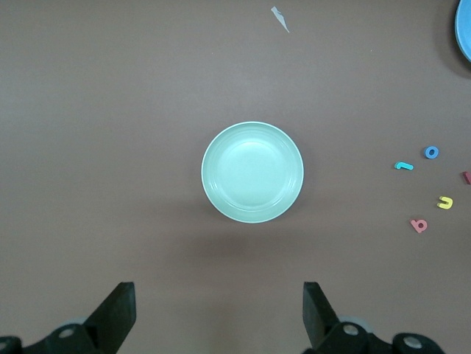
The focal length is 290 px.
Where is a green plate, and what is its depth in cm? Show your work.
Pixel: (252, 169)
Opposite edges: (202, 172), (303, 172)
Span in the image = 303 - 202 = 101 px
Real span ≈ 19.6 cm
Depth = focal length * real span / span in the image = 290 * 19.6 / 101 = 56.3 cm
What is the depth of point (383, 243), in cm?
59.0
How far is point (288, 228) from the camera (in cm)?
59.0
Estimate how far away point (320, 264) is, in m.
0.599
